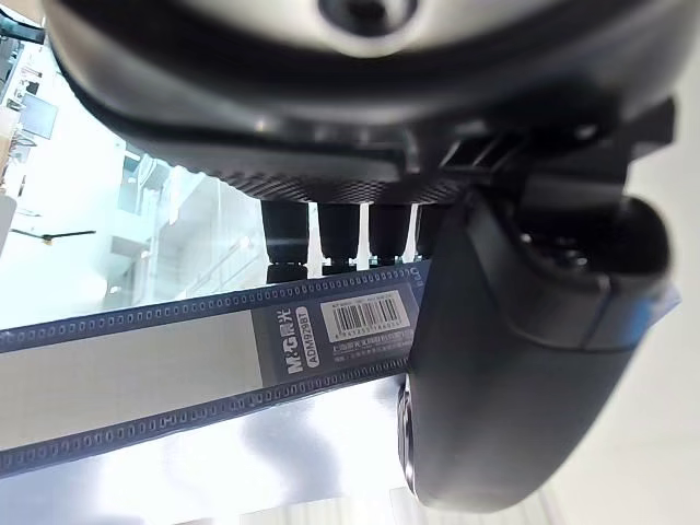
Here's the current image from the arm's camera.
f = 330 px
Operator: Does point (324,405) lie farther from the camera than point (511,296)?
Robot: Yes
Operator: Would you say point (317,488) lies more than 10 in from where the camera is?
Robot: No
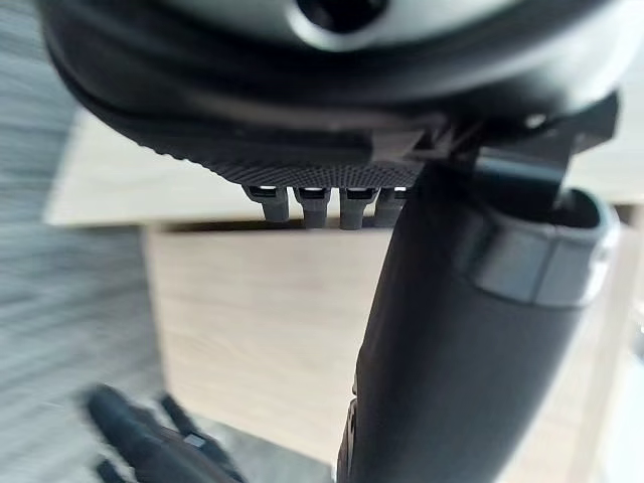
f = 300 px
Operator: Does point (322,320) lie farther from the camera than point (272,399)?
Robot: No
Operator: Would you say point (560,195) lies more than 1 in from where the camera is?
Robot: Yes
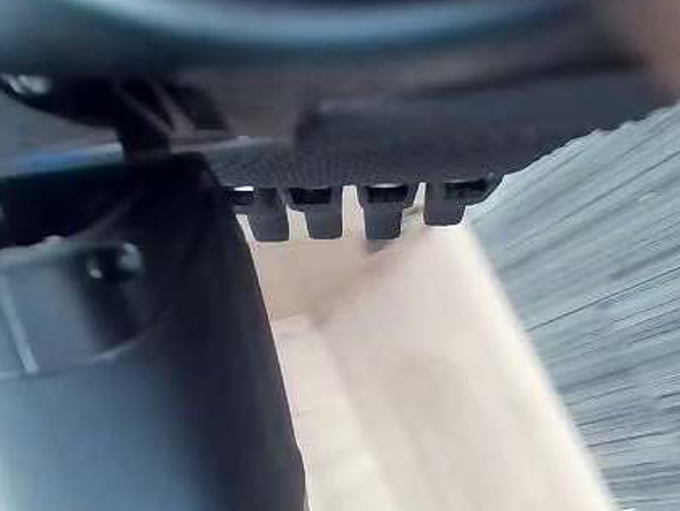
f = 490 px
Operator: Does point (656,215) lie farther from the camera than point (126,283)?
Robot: Yes
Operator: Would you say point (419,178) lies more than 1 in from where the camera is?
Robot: Yes
